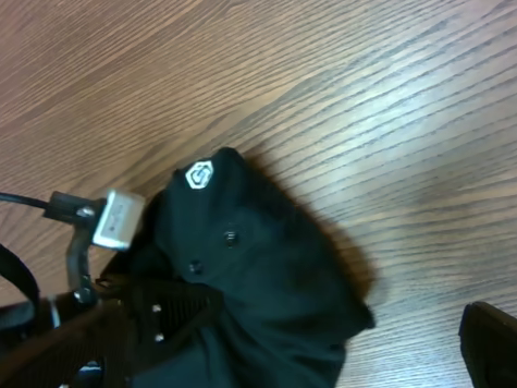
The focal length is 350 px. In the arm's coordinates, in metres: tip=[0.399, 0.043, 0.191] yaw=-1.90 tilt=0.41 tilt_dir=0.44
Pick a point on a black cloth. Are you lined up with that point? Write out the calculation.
Black cloth: pixel (229, 239)
Where the gripper would land: (369, 202)
Error right in the picture ≈ -0.099 m
Error up in the picture ≈ -0.025 m
Picture right, in the arm's axes = (cos(yaw), sin(yaw)) = (cos(-1.90), sin(-1.90)) = (-0.323, -0.946)
Picture up, in the arm's axes = (-sin(yaw), cos(yaw)) = (0.946, -0.323)
Move = error right * picture right + error up * picture up = -0.099 * (-0.323, -0.946) + (-0.025) * (0.946, -0.323) = (0.008, 0.102) m
New position = tip + move = (0.399, 0.043) + (0.008, 0.102) = (0.407, 0.145) m
Distance to move = sqrt(0.008^2 + 0.102^2) = 0.102 m
Lined up (within 0.02 m)? 0.102 >= 0.02, so no
